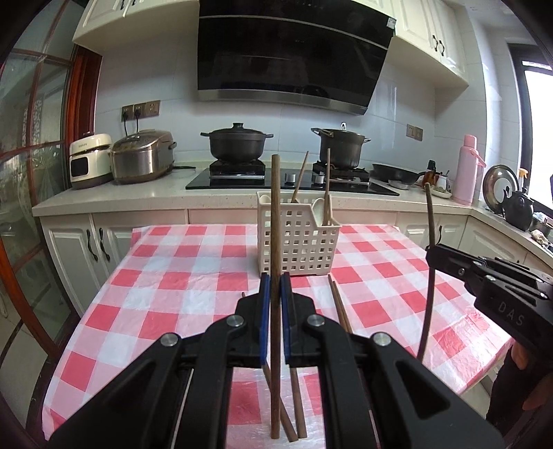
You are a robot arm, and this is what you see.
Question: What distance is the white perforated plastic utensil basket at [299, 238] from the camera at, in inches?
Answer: Close to 14.5 in.

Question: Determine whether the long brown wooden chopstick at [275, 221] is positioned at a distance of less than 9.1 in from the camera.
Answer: Yes

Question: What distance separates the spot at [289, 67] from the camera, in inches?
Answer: Roughly 31.3 in from the viewpoint.

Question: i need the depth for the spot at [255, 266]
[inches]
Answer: Roughly 16.9 in from the viewpoint.

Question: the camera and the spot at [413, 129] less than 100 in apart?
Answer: Yes

